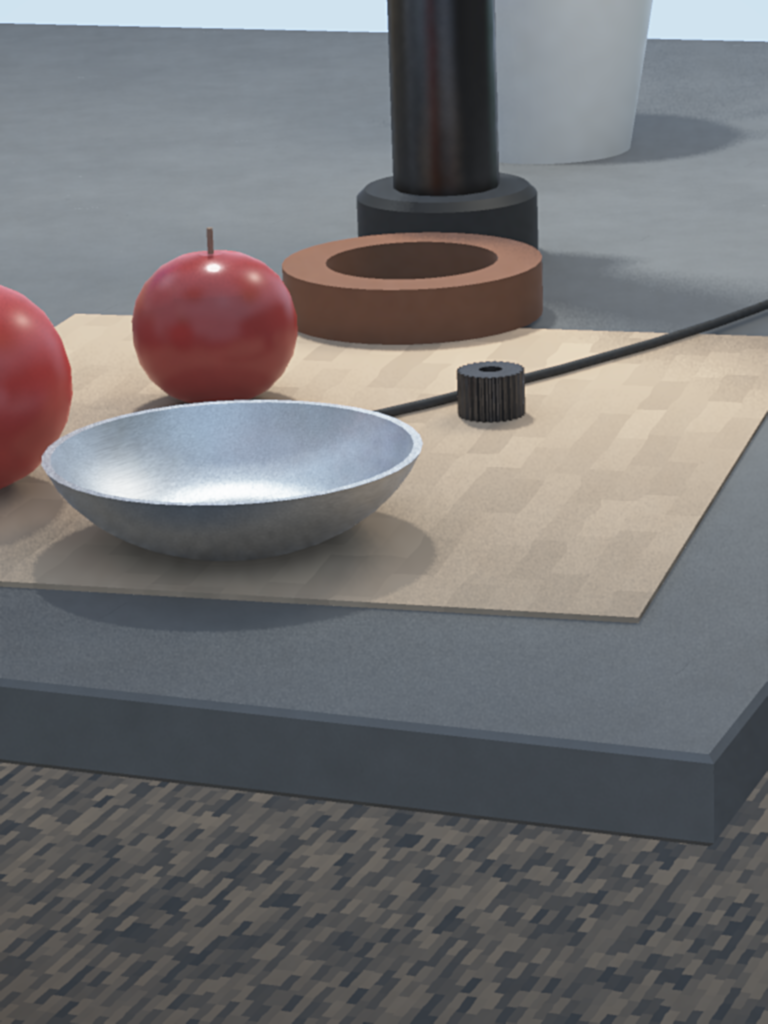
<question>Tell me the distance between the point at [383, 496] and the bowl at [233, 470]. A rough figure will do.</question>
<answer>0.1 meters.</answer>
<question>Depth-wise, which is further back, the bowl at [233, 470] or the point at [672, 270]?</question>
<answer>The point at [672, 270].</answer>
<question>Is the point at [531, 5] nearer than 0.87 meters to the camera or not? Write 1 for yes and 0 for no.</question>
<answer>0</answer>
<question>Out of the point at [149, 377] and the point at [500, 78], which one is the farther away?</question>
<answer>The point at [500, 78].</answer>
